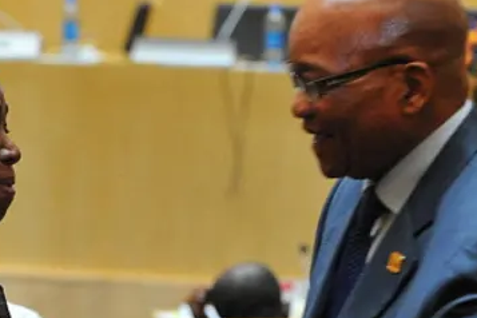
* **viewer distance to the man's eyeglasses:** 8.5 ft
* **distance from point (470,262) to the man's eyeglasses near (341,79):** 1.0 ft
* **camera-to-point (470,262) distance:** 8.0 ft
* **sensor-to-point (420,261) distance:** 8.3 ft
* **direct distance point (434,2)–point (461,215):** 0.9 ft
* **point (434,2) depth (from camera):** 8.5 ft
* **point (461,215) observed depth:** 8.2 ft
